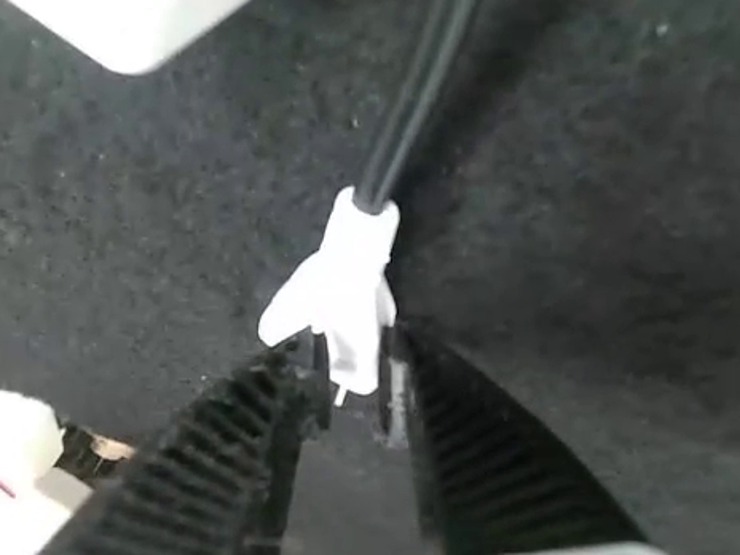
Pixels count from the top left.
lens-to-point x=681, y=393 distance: 0.127 meters.
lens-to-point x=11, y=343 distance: 0.186 meters.
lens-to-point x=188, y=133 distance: 0.120 meters.
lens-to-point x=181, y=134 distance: 0.121 meters.
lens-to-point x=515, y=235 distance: 0.114 meters.
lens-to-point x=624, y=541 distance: 0.084 meters.
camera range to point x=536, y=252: 0.115 meters.
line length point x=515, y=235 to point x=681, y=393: 0.043 meters.
